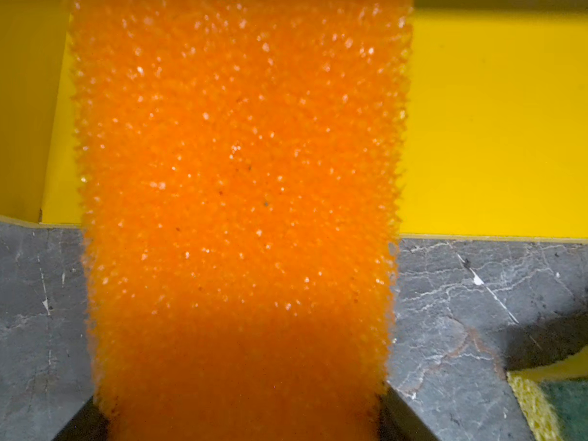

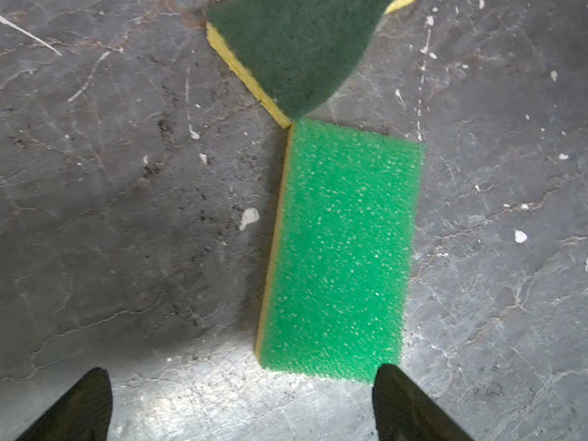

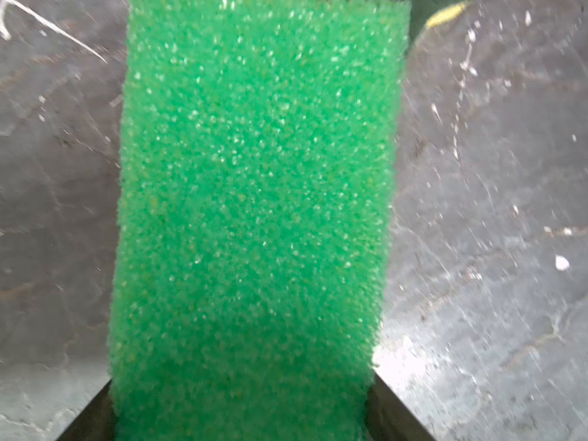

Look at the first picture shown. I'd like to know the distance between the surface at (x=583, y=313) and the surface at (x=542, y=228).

around 0.042 metres

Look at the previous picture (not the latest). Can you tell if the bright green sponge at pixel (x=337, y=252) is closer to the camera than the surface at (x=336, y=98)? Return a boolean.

true

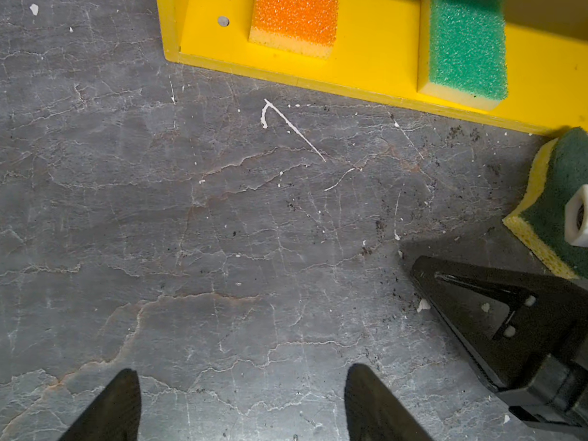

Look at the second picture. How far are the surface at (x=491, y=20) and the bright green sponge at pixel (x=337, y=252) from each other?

around 0.171 metres

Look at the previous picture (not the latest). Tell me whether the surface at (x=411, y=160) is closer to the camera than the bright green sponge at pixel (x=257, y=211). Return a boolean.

false

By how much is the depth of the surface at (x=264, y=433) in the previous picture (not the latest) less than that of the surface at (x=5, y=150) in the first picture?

0.024 metres

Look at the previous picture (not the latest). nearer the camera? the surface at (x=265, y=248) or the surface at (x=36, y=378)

the surface at (x=265, y=248)

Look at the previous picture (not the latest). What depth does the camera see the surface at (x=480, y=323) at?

around 0.198 metres

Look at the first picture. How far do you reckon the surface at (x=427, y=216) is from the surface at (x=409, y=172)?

around 0.020 metres

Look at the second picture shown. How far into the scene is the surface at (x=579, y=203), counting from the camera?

around 0.227 metres

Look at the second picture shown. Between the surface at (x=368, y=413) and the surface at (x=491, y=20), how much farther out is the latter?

around 0.029 metres

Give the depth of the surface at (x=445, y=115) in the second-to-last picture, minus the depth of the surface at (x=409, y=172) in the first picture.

0.047 metres

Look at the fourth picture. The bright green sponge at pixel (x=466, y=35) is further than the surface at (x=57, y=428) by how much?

around 0.116 metres

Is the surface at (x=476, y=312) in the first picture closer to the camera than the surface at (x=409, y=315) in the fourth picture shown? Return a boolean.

true

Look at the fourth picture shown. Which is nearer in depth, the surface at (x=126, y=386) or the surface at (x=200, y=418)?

the surface at (x=126, y=386)

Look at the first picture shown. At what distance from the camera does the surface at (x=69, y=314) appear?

around 0.131 metres

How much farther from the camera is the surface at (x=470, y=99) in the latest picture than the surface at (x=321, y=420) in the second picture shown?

0.120 metres

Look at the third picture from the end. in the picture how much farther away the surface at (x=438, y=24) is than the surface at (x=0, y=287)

around 0.067 metres

